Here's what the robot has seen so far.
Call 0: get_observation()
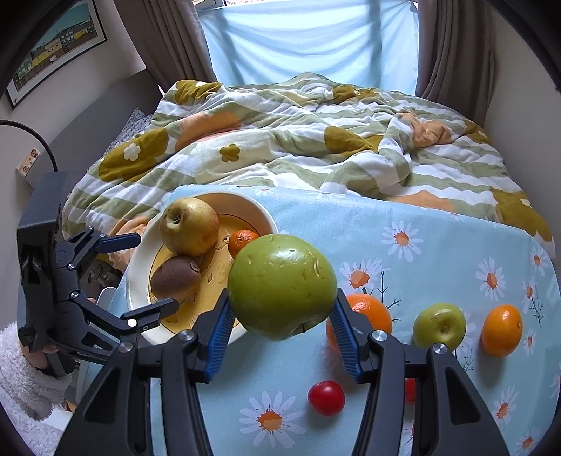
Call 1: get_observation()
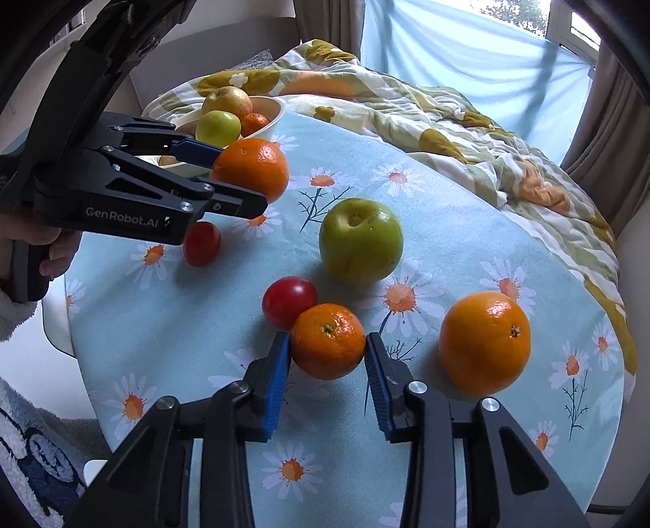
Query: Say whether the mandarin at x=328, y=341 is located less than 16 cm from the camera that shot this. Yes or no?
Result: yes
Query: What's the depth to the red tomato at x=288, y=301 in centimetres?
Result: 13.3 cm
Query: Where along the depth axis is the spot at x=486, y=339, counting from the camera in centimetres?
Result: 9.9 cm
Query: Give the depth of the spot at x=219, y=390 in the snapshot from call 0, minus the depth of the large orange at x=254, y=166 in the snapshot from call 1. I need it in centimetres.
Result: 3.1 cm
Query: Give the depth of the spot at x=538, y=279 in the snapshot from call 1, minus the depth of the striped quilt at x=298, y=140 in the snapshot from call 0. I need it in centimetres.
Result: -43.9 cm
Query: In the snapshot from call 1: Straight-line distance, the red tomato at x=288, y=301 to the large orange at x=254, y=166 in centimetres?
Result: 8.6 cm
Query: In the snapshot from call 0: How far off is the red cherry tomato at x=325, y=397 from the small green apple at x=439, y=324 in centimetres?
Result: 11.1 cm
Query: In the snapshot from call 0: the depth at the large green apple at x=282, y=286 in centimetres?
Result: 8.3 cm
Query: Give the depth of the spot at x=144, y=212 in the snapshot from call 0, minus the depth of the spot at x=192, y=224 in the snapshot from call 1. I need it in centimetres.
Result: 51.4 cm
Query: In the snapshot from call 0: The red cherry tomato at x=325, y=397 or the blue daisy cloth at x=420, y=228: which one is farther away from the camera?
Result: the blue daisy cloth
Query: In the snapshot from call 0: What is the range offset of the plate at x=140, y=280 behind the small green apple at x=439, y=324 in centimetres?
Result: 9.8 cm
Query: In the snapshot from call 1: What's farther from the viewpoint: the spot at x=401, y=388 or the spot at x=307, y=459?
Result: the spot at x=307, y=459
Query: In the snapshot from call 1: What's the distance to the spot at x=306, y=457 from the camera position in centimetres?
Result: 11.1 cm
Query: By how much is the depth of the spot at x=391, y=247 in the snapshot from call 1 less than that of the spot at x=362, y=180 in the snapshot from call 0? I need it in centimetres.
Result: 29.8 cm
